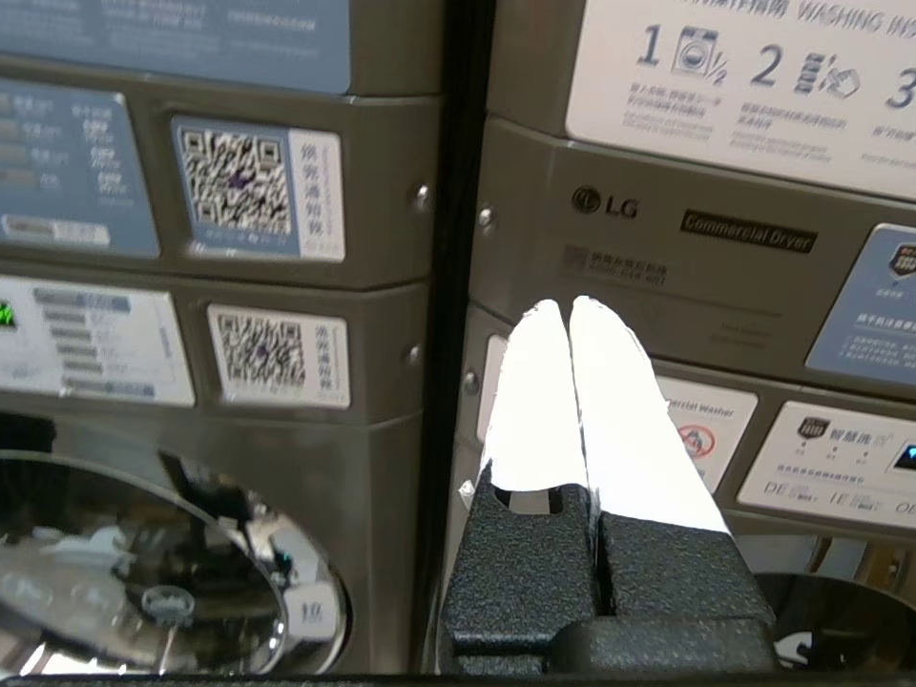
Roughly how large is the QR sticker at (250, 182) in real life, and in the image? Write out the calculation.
Actual size ≈ 6.3 cm
Endpoints: (184, 174), (288, 187)
Size in pixels = sqrt((288 - 184)^2 + (187 - 174)^2) = 105 px
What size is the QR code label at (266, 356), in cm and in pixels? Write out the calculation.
Actual size ≈ 9.8 cm
Endpoints: (215, 354), (346, 360)
Size in pixels = sqrt((346 - 215)^2 + (360 - 354)^2) = 131 px
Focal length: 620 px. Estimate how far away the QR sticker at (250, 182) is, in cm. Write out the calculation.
Depth = focal length * actual size / size in pixels = 620 * 6.3 / 105 = 37.2 cm
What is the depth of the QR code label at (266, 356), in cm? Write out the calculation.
Depth = focal length * actual size / size in pixels = 620 * 9.8 / 131 = 46.4 cm
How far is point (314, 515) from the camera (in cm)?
58.2
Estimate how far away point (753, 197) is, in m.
0.344
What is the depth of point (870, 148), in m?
0.321
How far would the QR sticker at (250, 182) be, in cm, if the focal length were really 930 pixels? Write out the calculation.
Depth = focal length * actual size / size in pixels = 930 * 6.3 / 105 = 55.8 cm
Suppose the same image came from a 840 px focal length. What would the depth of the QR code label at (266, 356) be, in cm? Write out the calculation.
Depth = focal length * actual size / size in pixels = 840 * 9.8 / 131 = 62.8 cm
